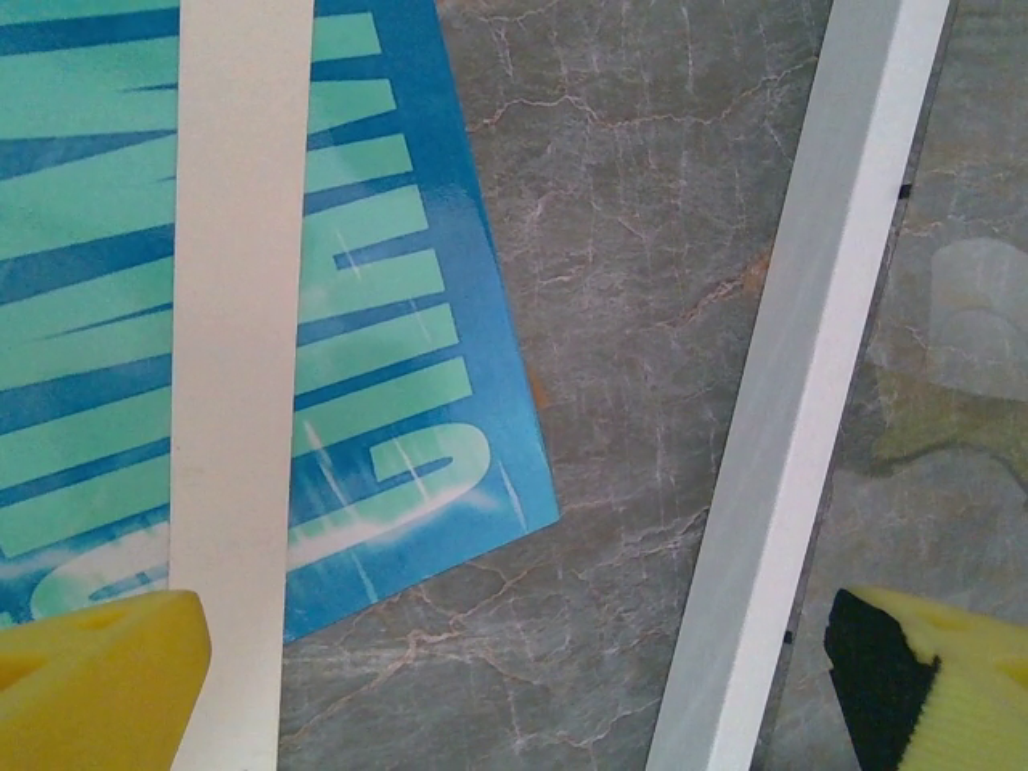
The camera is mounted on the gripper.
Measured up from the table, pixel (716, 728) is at 20 mm.
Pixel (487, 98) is 0 mm above the table.
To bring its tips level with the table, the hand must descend 75 mm.
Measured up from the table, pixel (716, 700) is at 18 mm.
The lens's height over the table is 152 mm.
